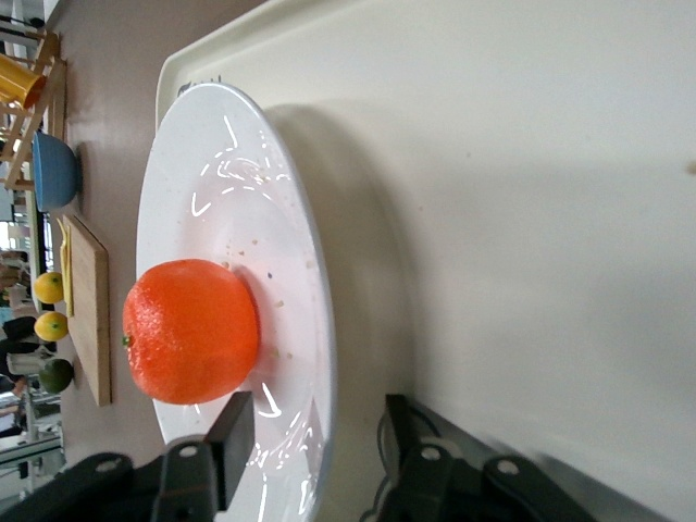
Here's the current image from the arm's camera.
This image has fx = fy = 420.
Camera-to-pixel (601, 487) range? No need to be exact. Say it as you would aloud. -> ninety-nine millimetres
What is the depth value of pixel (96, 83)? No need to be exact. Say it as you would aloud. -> five hundred thirty-three millimetres
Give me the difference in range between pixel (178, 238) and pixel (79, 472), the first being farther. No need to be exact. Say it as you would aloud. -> one hundred forty-six millimetres
